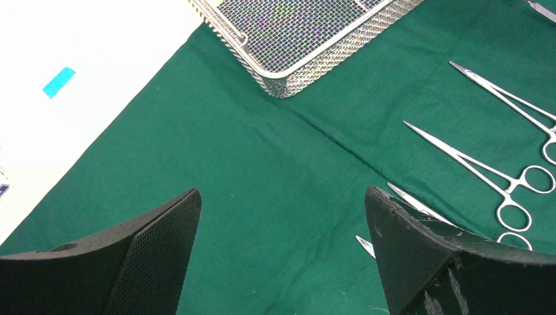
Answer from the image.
1. you're the gripper. is the scissors at (473, 77) less than 8in from your fingertips?
No
